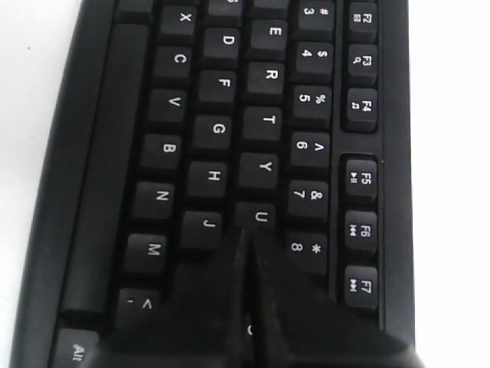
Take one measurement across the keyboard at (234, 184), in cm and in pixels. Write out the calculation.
True size ~ 14.2 cm
Opposite edges: (41, 184), (409, 184)
Apparent size = 409 - 41 = 368 px
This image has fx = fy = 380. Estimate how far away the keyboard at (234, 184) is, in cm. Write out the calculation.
Distance = focal length * true size / apparent size = 380 * 14.2 / 368 = 14.7 cm
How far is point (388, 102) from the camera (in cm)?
14.9
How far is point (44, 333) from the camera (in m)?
0.132
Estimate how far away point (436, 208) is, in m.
0.157
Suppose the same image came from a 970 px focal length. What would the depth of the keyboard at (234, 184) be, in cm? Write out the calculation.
Distance = focal length * true size / apparent size = 970 * 14.2 / 368 = 37.4 cm
